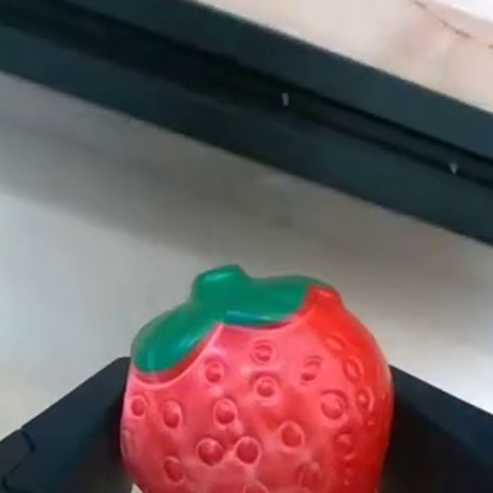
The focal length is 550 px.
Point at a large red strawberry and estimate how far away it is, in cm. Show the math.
Pixel: (258, 414)
Opposite edges: (125, 407), (386, 448)
Apparent size = √((386 − 125)² + (448 − 407)²) = 264 px
Real size ≈ 3.7 cm
Depth = focal length × real size ÷ apparent size = 550 × 3.7 ÷ 264 = 7.7 cm
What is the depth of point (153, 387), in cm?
7.5
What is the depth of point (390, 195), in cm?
9.9
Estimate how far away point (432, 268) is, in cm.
11.4
